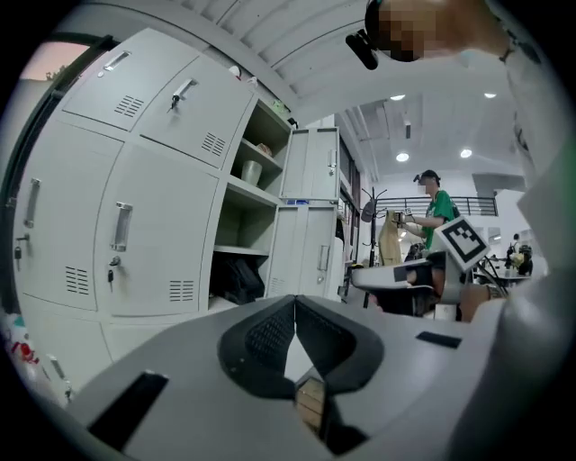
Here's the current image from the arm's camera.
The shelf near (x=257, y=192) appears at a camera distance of 50.5 centimeters.
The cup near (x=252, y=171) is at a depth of 49.3 centimeters.
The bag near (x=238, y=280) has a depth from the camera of 46.7 centimeters.
